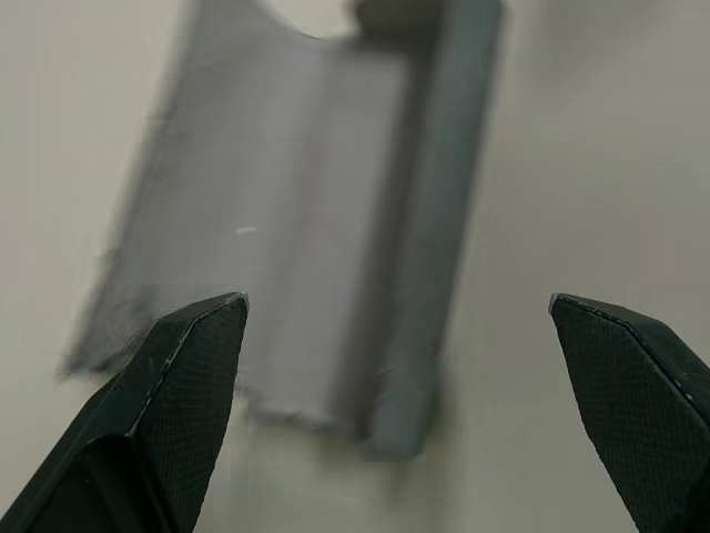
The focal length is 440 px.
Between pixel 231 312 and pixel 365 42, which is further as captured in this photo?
pixel 365 42

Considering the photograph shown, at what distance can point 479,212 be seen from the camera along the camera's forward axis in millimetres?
149

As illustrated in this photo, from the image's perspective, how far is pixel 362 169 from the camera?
16.7 centimetres

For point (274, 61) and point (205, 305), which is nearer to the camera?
point (205, 305)

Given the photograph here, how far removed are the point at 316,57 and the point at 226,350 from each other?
0.462 feet

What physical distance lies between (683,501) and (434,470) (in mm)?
84

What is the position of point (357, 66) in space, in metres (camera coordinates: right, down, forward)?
(0.001, -0.082, 0.176)

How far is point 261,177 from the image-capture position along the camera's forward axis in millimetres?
178

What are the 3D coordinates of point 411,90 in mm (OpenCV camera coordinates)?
(21, -68, 166)

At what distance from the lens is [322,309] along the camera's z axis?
159mm

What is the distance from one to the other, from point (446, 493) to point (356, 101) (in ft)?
0.472

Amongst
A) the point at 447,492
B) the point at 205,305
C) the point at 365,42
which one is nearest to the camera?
the point at 205,305

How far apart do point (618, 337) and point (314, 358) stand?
10.1 centimetres

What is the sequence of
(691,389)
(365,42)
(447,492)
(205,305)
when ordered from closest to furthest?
(691,389) < (205,305) < (447,492) < (365,42)

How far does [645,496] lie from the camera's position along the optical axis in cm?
6.7

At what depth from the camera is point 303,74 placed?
0.597ft

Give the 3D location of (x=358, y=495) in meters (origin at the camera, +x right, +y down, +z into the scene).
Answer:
(0.001, 0.073, 0.141)

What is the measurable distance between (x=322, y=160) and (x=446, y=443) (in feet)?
0.367

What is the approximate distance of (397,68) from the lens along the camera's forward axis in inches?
6.69

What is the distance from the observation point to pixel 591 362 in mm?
83

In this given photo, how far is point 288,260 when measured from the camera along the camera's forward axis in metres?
0.167

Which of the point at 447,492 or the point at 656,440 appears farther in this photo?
the point at 447,492

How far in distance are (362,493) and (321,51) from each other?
169mm
